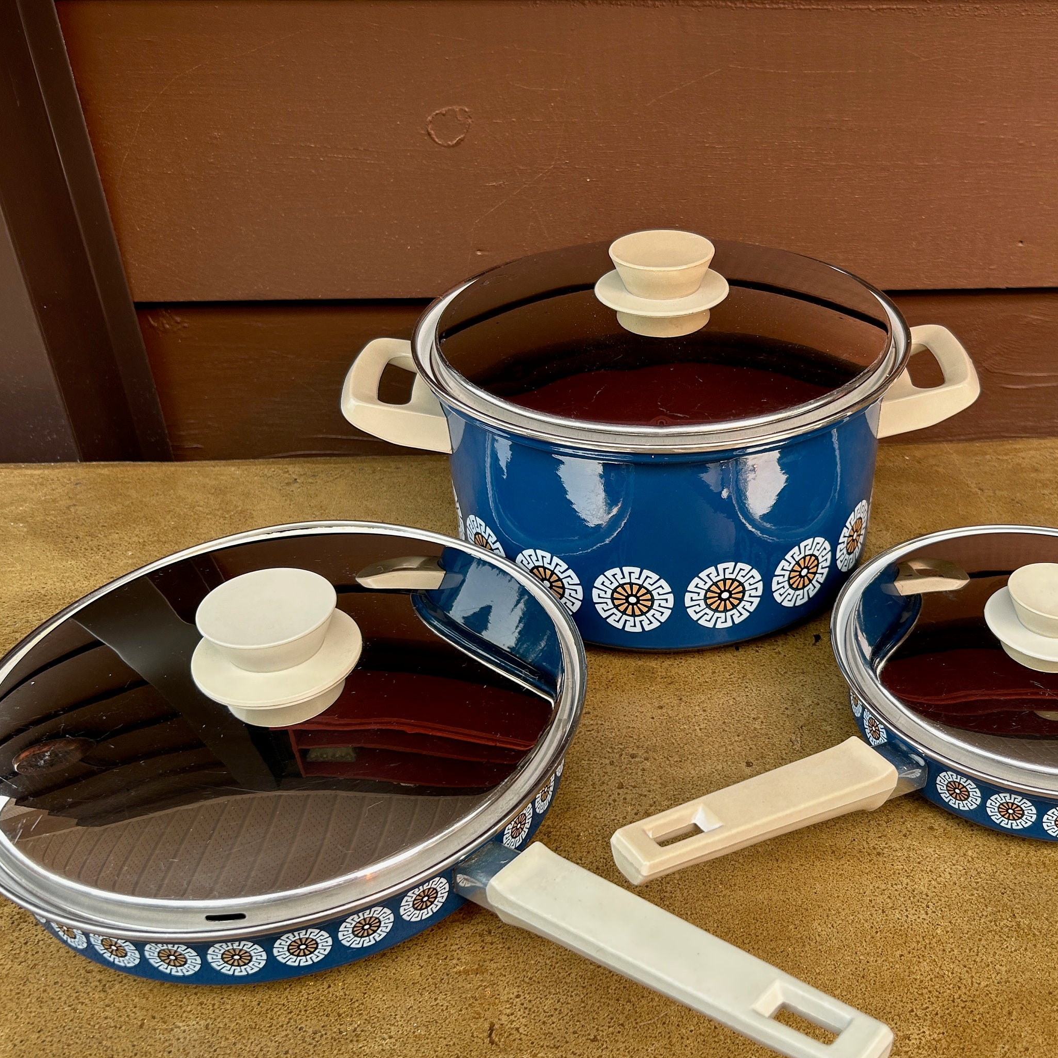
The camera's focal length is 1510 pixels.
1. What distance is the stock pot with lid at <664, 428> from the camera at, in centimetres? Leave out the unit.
73.8
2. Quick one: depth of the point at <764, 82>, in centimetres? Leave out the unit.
94.1
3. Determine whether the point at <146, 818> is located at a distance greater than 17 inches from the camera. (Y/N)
Y
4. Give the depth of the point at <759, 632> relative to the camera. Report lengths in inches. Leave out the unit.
33.3
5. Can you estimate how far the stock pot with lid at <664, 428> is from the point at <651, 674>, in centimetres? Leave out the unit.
16.5
